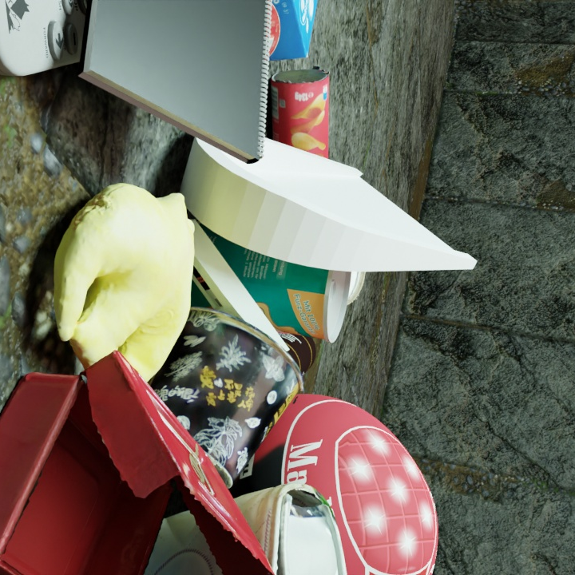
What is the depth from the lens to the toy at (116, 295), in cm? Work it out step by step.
Edge pixels: (143, 188), (144, 381)
Physical size across the view ≈ 14.0 cm
Apparent size = √((144 − 143)² + (381 − 188)²) = 193 px
Focal length ≈ 730 px
Depth = focal length × physical size ÷ apparent size = 730 × 14.0 ÷ 193 = 53.0 cm
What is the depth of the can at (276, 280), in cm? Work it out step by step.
Edge pixels: (194, 242), (358, 293)
Physical size across the view ≈ 16.4 cm
Apparent size = √((358 − 194)² + (293 − 242)²) = 172 px
Depth = focal length × physical size ÷ apparent size = 730 × 16.4 ÷ 172 = 69.6 cm
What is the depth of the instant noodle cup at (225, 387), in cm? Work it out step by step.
Edge pixels: (262, 332), (190, 435)
Physical size across the view ≈ 10.9 cm
Apparent size = √((262 − 190)² + (435 − 332)²) = 126 px
Depth = focal length × physical size ÷ apparent size = 730 × 10.9 ÷ 126 = 63.2 cm
